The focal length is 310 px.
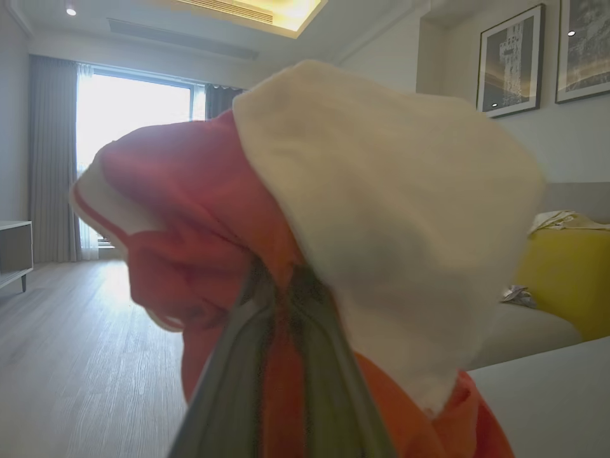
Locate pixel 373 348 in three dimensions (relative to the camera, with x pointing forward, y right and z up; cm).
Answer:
(9.7, 2.1, -3.6)

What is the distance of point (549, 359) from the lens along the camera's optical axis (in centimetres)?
76.1

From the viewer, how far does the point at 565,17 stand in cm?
165.5

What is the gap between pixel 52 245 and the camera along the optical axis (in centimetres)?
273.7

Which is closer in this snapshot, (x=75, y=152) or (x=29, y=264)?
(x=29, y=264)

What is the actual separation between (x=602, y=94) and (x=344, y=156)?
2.174 meters

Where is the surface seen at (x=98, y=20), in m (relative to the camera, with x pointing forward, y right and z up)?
(2.517, -1.804, 1.825)

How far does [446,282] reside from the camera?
0.087 meters

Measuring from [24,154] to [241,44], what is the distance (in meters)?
2.221

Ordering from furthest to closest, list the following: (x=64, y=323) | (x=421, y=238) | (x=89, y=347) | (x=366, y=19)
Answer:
(x=366, y=19), (x=64, y=323), (x=89, y=347), (x=421, y=238)

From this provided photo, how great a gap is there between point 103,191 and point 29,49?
3.695 m

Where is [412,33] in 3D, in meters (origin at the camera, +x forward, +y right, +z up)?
(2.316, 0.805, 1.475)

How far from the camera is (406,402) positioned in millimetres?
93

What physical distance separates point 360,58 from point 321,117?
3.201 metres

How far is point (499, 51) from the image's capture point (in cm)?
200.1

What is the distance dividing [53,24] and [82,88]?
58.3 centimetres

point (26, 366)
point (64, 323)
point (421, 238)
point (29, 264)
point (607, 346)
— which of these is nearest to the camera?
point (421, 238)

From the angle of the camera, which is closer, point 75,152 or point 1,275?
point 1,275

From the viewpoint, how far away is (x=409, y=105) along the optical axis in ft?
0.372

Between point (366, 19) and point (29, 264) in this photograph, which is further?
point (366, 19)

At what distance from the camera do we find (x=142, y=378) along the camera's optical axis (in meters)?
1.168

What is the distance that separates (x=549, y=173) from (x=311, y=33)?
2219mm

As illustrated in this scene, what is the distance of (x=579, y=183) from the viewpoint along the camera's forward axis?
4.521 feet
